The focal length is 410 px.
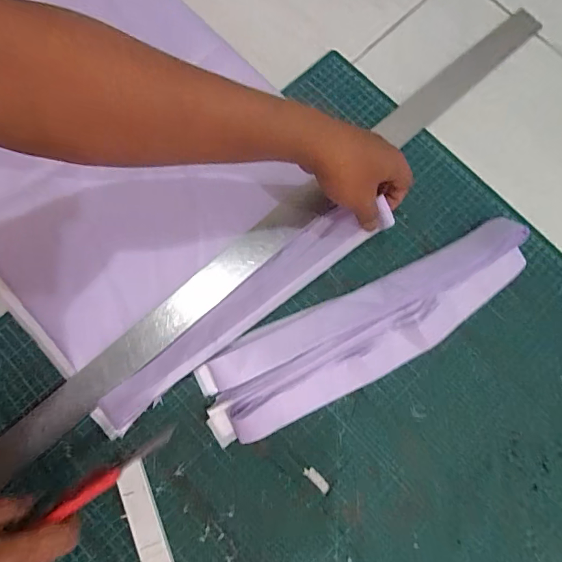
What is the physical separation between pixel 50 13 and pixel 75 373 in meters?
0.310

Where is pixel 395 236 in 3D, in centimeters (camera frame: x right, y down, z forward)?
(12.8, -5.0, 46.3)

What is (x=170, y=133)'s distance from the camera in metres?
0.279

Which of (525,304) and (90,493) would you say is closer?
(90,493)

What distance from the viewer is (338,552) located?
0.390 meters

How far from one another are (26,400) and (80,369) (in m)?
0.060

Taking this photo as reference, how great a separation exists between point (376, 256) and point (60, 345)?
34.4 cm

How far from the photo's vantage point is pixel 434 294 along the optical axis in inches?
17.09

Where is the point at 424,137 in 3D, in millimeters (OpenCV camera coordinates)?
(170, -170, 488)

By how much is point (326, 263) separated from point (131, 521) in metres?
0.311

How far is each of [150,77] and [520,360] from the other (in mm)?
440

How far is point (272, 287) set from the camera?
42.8cm

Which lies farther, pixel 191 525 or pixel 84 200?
pixel 84 200

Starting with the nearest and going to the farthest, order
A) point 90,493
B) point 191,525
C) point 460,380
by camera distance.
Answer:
point 90,493 < point 191,525 < point 460,380

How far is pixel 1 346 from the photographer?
419 mm

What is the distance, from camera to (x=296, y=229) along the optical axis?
450 millimetres

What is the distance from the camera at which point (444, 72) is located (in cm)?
50.9

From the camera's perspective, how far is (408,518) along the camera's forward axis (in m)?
0.400

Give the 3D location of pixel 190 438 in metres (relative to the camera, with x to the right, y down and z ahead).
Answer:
(-0.089, 0.155, 0.406)

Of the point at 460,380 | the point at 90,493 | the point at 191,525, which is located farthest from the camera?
the point at 460,380

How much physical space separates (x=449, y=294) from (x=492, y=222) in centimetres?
9.7

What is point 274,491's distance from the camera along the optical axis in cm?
39.9

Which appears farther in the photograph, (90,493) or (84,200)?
(84,200)
